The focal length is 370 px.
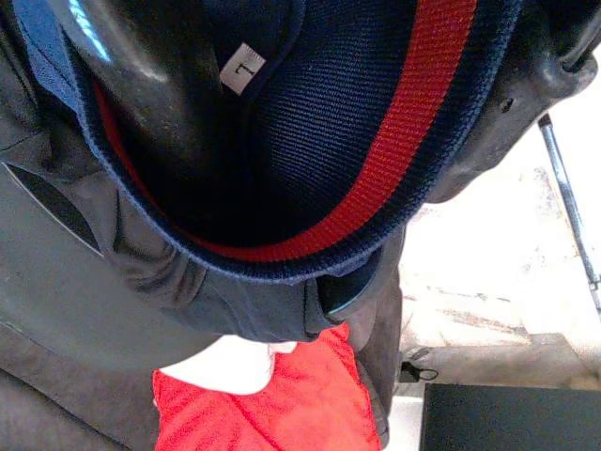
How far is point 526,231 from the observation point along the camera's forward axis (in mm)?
915

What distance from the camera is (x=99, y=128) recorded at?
0.057 meters

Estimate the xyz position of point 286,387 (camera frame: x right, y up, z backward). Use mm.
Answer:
(-23, -305, -719)

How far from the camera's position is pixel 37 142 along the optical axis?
0.180 m

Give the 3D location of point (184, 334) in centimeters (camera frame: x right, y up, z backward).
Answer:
(-12.2, -11.2, -39.8)

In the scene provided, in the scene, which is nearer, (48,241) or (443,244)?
(48,241)

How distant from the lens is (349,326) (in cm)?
75.9

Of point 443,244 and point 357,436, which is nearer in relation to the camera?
point 357,436

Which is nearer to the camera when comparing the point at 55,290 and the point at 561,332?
the point at 55,290

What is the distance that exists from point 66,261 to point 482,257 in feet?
3.184

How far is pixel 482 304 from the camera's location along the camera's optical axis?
1116mm

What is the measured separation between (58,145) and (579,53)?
0.710ft

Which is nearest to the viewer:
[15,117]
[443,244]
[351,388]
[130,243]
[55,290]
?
[15,117]

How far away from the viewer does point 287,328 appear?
0.282m

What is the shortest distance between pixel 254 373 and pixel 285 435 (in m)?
0.246

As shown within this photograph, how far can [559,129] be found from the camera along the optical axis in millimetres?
743

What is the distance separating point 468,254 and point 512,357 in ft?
1.698

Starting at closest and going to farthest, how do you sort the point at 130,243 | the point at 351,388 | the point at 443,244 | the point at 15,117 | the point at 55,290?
the point at 15,117 → the point at 130,243 → the point at 55,290 → the point at 351,388 → the point at 443,244

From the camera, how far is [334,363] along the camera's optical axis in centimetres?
68.0

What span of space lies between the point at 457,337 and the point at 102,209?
1.280 metres

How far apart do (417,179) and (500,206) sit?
0.948 metres

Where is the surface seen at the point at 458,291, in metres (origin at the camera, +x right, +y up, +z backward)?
(0.474, -0.185, -1.105)

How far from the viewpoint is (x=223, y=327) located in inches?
12.42
